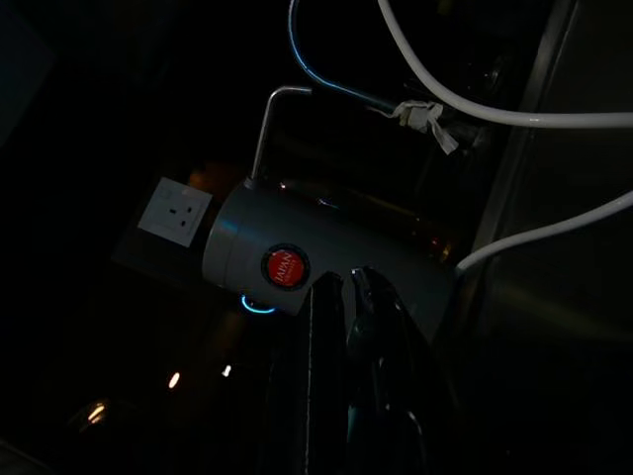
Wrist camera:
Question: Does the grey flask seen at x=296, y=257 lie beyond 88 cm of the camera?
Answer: no

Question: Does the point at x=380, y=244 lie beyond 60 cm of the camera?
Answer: no

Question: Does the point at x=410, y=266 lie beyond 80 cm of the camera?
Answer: no

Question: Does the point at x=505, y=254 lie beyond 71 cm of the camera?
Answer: no

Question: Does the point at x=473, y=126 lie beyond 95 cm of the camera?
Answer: no

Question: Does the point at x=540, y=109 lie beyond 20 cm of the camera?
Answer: yes

